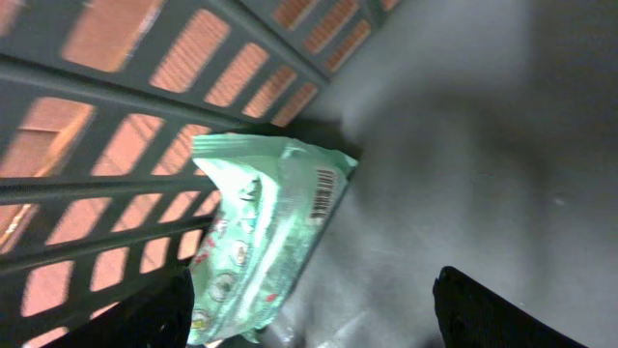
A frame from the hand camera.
<question>What about the black barcode, within 38 mm of the jaw tips?</question>
<answer>No</answer>
<question>What about the mint-green crinkled plastic packet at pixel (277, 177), within 100 mm of the jaw tips?</question>
<answer>Yes</answer>
